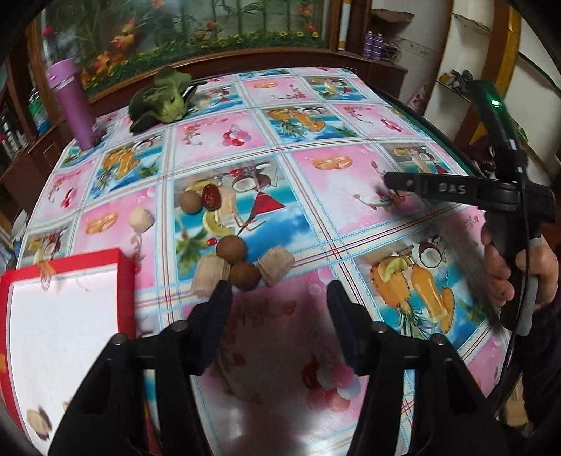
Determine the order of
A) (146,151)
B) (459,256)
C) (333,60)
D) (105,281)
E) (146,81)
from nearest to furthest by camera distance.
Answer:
(105,281) < (459,256) < (146,151) < (146,81) < (333,60)

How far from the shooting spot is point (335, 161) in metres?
0.246

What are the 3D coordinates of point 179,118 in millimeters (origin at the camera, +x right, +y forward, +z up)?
(-170, 306, 195)

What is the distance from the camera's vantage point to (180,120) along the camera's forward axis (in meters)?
0.315

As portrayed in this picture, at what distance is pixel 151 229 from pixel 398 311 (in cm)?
23.4

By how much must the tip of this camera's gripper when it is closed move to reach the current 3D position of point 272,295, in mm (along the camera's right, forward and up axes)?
(-4, 25, -13)

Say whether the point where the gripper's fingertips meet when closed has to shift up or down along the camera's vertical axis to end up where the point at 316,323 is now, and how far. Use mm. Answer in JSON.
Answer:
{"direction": "down", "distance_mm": 31}

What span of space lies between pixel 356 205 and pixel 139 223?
21.5 centimetres

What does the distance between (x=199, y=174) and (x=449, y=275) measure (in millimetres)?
288

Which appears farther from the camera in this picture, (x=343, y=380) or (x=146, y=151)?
(x=146, y=151)

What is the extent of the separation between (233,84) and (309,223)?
0.395 meters

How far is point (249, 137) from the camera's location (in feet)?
0.888

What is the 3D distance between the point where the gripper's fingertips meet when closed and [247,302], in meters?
0.035

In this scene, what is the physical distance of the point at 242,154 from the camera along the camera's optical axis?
24.9 cm

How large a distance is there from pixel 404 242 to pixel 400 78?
5.364ft

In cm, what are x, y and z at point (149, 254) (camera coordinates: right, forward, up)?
(-11.7, 17.0, -2.1)

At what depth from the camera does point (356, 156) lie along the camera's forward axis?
256mm

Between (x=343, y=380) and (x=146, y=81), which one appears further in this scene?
(x=146, y=81)

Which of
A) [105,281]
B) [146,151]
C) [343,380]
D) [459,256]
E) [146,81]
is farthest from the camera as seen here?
[146,81]

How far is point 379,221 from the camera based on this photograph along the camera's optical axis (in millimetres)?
198

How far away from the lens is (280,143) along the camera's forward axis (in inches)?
10.34

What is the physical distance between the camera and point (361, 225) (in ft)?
0.636

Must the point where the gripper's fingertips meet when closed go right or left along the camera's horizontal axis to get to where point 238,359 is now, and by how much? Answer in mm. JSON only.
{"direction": "left", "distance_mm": 27}

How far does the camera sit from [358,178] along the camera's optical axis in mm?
231

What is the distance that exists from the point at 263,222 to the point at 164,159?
173mm

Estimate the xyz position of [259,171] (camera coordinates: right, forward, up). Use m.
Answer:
(-0.021, 0.231, 0.066)
